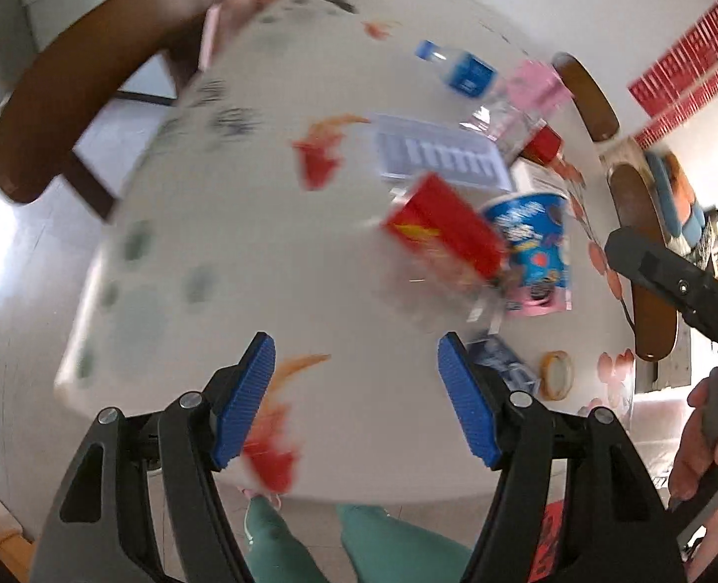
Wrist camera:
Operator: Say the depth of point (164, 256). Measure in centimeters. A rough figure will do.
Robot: 20 cm
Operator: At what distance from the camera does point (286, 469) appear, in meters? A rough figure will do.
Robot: 0.19 m
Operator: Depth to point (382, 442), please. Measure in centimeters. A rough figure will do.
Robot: 22 cm
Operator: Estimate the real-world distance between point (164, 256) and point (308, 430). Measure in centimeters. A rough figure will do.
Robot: 17 cm
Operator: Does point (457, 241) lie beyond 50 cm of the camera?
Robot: No
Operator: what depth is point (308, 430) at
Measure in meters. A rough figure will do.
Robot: 0.21 m
